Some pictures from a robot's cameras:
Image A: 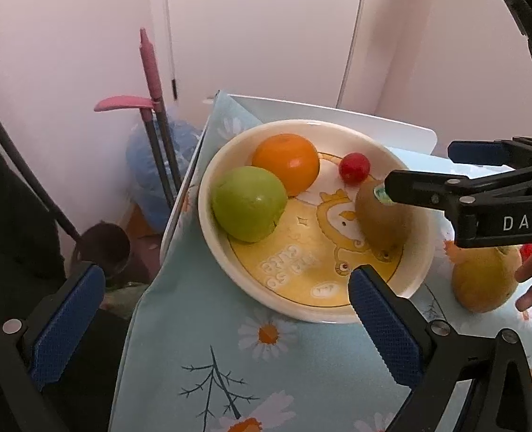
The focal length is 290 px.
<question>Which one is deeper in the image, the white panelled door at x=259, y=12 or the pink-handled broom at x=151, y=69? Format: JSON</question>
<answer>{"answer": "white panelled door"}</answer>
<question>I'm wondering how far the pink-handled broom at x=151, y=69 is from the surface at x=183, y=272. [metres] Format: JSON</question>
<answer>{"answer_m": 0.309}</answer>
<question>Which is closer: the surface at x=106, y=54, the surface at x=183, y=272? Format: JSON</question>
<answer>{"answer": "surface at x=183, y=272"}</answer>
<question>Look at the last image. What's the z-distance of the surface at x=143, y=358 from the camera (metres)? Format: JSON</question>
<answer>{"answer_m": 0.160}</answer>
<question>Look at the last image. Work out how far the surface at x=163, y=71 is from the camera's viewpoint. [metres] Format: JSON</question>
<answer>{"answer_m": 1.104}</answer>
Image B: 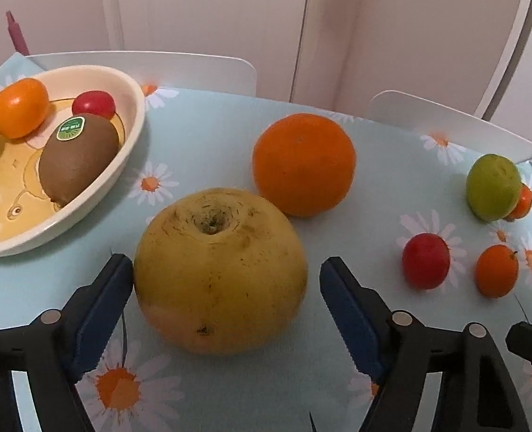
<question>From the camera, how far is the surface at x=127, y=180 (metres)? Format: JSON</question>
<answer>{"answer_m": 0.175}</answer>
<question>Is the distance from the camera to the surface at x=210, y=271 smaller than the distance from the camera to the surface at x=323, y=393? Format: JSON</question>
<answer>{"answer": true}</answer>
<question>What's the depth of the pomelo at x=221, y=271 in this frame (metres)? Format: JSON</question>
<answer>{"answer_m": 0.088}</answer>
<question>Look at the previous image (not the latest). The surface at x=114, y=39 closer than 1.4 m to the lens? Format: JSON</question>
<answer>{"answer": true}</answer>
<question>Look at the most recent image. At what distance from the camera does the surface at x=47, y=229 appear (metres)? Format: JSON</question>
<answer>{"answer_m": 0.110}</answer>
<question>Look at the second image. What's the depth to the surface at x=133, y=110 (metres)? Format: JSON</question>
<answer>{"answer_m": 0.177}</answer>
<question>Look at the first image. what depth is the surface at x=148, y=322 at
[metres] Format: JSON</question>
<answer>{"answer_m": 0.172}</answer>
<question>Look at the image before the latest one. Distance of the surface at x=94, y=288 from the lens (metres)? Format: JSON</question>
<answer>{"answer_m": 0.094}</answer>
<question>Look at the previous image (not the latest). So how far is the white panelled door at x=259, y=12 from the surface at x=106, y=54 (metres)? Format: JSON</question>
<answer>{"answer_m": 0.583}</answer>
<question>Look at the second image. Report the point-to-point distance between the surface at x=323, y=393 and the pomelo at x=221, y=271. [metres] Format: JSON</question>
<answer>{"answer_m": 0.087}</answer>
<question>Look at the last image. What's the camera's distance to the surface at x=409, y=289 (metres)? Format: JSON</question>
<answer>{"answer_m": 0.157}</answer>
